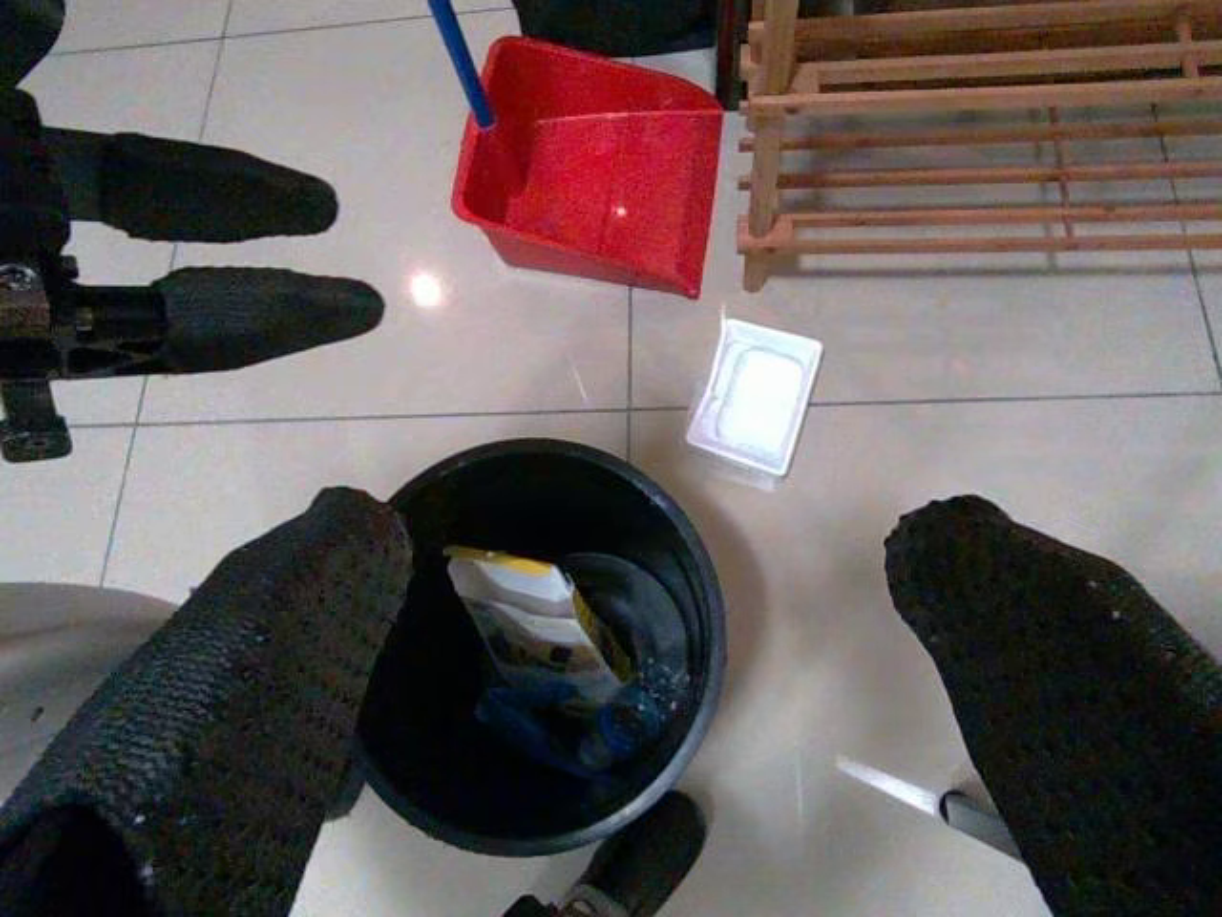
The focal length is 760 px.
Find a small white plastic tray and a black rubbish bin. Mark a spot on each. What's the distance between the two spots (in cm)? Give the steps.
Small white plastic tray: at (757, 396), depth ≈ 74.2 cm
Black rubbish bin: at (713, 614), depth ≈ 46.4 cm
Difference across the image ≈ 17.2 cm
Depth difference = 74.2 − 46.4 = 27.8 cm
Straight-line distance = √(difference across the image² + depth difference²) = √(17.2² + 27.8²) = 32.7 cm
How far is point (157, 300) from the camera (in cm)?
17.8
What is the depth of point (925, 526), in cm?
9.7
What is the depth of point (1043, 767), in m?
0.074
